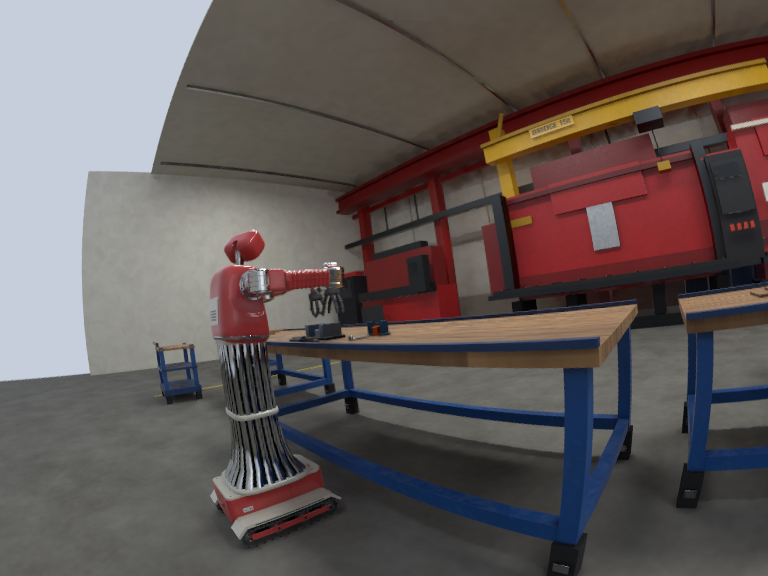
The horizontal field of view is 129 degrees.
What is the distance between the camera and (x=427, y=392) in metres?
3.651

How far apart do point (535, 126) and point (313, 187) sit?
8.174 metres

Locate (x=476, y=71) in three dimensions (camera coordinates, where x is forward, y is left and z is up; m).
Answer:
(5.930, -1.919, 4.491)

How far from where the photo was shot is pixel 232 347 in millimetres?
1366

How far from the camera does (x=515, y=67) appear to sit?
5.735m

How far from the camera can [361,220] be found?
1228.2 centimetres

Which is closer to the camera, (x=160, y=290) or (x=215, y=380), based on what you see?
(x=215, y=380)

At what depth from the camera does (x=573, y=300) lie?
6005 mm

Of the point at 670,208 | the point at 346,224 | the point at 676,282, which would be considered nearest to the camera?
the point at 670,208

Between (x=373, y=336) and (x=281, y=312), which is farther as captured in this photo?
(x=281, y=312)

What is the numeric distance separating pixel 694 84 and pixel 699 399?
6.438 metres

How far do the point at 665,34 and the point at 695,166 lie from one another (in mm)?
2937

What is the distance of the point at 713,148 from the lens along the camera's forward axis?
470.6 centimetres

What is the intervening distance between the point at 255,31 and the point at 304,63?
1.254 m

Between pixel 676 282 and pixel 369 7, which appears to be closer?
pixel 369 7

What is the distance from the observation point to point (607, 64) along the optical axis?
5207mm

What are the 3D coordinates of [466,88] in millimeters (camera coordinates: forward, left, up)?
(6577, -1839, 4448)

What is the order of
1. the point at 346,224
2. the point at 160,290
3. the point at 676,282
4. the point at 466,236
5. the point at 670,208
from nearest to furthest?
the point at 670,208
the point at 676,282
the point at 160,290
the point at 466,236
the point at 346,224

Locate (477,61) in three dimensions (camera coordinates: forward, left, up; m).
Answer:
(5.586, -1.858, 4.502)

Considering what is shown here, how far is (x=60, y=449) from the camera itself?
1864 mm

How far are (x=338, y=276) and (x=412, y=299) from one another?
7148 millimetres

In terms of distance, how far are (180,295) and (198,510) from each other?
27.938 ft

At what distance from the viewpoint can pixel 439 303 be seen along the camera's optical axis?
8.011m
